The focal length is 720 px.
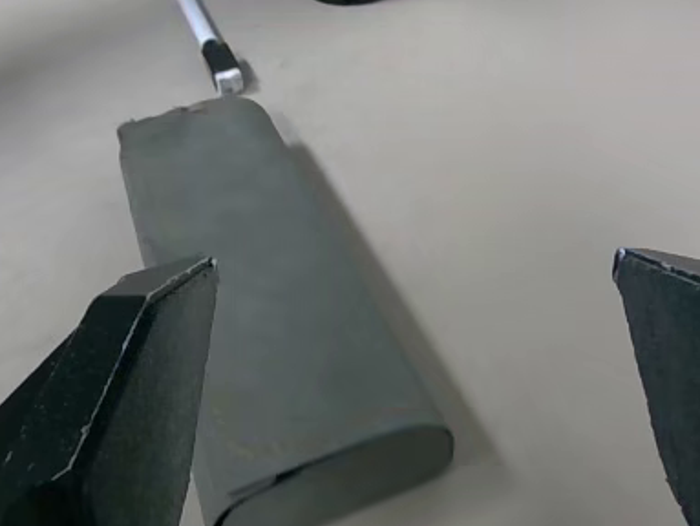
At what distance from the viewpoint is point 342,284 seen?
19.7cm

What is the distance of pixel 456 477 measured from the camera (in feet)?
0.58

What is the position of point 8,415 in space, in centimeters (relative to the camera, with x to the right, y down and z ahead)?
(-3.1, 1.4, 6.5)

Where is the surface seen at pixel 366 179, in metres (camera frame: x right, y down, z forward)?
(0.006, -0.030, 0.256)

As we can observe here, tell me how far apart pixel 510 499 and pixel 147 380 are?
0.393 ft

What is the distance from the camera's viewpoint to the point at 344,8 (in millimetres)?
346

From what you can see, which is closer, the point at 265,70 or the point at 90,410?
the point at 90,410

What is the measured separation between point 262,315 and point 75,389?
0.12 meters

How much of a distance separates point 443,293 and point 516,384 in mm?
37

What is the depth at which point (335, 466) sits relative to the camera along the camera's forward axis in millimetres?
161

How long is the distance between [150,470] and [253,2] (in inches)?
12.80

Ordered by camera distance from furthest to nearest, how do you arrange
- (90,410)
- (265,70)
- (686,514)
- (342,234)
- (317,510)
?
1. (265,70)
2. (342,234)
3. (317,510)
4. (686,514)
5. (90,410)

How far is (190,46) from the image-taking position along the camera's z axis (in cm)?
33.3

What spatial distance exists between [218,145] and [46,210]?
0.07 metres

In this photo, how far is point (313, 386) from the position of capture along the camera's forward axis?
172mm

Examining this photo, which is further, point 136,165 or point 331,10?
point 331,10

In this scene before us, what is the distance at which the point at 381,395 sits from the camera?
168mm

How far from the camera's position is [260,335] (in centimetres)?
18.5

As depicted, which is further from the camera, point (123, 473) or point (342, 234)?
point (342, 234)

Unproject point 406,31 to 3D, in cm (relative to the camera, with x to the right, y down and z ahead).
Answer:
(2.6, -10.6, 32.5)

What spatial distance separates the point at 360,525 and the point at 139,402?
0.11 meters

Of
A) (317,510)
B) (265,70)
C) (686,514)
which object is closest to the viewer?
(686,514)

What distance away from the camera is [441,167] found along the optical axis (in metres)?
0.26
